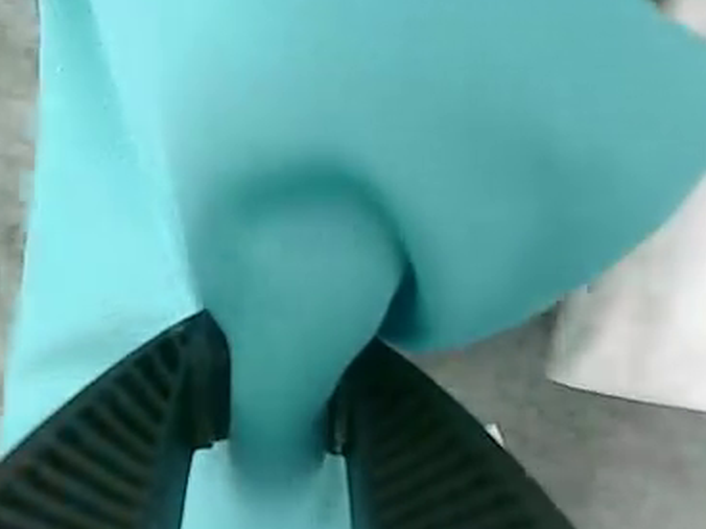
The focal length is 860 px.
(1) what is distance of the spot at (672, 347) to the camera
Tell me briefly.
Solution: Close to 22.1 cm.
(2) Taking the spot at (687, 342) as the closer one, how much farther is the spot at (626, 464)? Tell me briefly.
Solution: I'd say 3.7 cm.
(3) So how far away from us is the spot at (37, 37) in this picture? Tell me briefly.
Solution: 20.9 cm or so.
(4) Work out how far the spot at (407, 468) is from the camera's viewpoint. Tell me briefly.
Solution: It's 10.2 cm away.
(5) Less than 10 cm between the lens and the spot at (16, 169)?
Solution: no
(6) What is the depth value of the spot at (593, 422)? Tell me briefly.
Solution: I'd say 25.2 cm.
